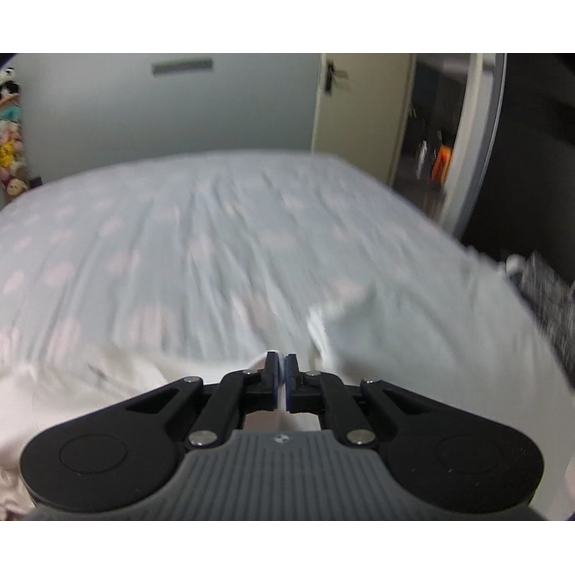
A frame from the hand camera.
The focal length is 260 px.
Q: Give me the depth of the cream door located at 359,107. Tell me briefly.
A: I'd estimate 5 ft.
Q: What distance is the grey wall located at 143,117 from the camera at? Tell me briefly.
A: Looks like 4 ft.
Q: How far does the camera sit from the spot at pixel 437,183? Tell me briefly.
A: I'd estimate 9 ft.
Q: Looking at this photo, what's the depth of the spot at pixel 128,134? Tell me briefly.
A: It's roughly 5 ft from the lens.
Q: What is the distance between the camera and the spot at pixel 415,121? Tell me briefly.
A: 9 ft, roughly.
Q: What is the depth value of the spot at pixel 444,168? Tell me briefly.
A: Somewhere near 8 ft.
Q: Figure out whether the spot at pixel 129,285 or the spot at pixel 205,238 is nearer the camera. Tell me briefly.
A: I'd say the spot at pixel 129,285.
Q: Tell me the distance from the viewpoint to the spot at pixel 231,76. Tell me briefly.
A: Around 4 ft.
